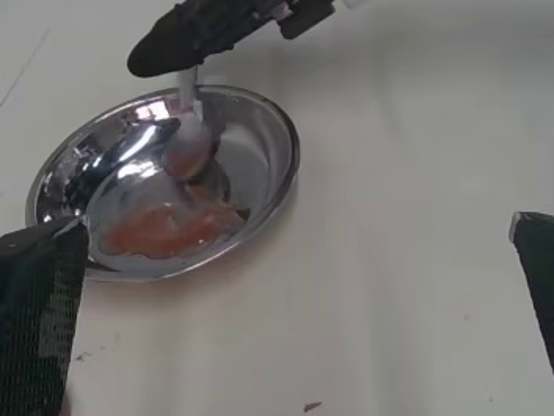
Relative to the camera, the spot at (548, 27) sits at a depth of 37.2 centimetres.
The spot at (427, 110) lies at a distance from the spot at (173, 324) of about 17.4 centimetres.
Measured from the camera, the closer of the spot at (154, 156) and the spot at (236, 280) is the spot at (236, 280).
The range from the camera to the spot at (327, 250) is 27.9 centimetres.
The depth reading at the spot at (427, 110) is 33.3 centimetres.
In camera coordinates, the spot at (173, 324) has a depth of 26.7 centimetres.
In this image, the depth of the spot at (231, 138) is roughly 33.4 centimetres.
